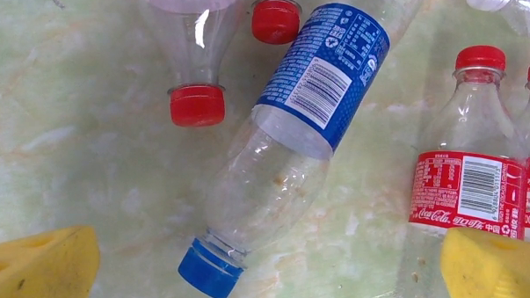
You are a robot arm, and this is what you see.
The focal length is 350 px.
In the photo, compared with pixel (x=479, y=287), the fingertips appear higher.
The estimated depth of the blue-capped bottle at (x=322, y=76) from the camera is 18.4 centimeters.
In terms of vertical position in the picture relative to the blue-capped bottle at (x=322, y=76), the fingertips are further down.
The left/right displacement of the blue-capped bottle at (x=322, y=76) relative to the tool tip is 2.7 centimeters right.
